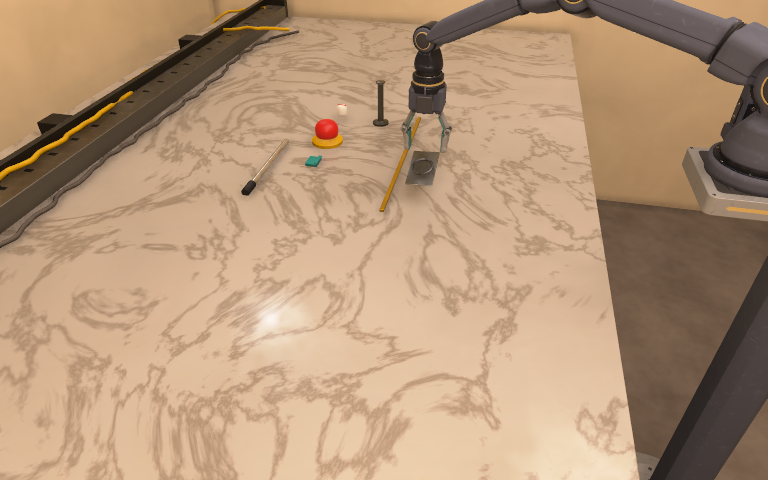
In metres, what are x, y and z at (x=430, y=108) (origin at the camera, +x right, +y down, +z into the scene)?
(0.092, -0.261, 1.098)

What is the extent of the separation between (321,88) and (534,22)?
0.997m

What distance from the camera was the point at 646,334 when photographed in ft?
6.232

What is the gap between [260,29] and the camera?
6.789ft

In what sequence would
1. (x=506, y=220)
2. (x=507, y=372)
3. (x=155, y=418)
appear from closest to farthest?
1. (x=155, y=418)
2. (x=507, y=372)
3. (x=506, y=220)

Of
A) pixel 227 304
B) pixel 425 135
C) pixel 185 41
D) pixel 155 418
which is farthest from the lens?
pixel 185 41

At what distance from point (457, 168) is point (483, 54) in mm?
851

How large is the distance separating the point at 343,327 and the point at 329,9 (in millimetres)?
1830

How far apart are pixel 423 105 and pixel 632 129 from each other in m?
1.613

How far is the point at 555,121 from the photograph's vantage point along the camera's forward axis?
1.539 metres

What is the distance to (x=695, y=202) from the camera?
8.172 ft

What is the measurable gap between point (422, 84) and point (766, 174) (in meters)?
0.599

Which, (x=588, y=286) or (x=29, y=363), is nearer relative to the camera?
(x=29, y=363)

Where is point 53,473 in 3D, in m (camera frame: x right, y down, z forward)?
(-0.419, 0.296, 0.701)

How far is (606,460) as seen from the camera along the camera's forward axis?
71.5cm

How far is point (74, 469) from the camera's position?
0.705 metres

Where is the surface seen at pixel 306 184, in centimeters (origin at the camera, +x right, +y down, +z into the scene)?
(-17.8, -12.7, 126.8)

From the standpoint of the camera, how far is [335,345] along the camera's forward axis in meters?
0.874

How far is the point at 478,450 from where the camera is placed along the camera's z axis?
0.726 meters

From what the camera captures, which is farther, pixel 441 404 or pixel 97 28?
pixel 97 28

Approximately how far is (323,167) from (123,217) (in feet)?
1.489

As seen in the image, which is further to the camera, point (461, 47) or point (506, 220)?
point (461, 47)

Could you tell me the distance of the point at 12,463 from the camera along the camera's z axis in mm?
712
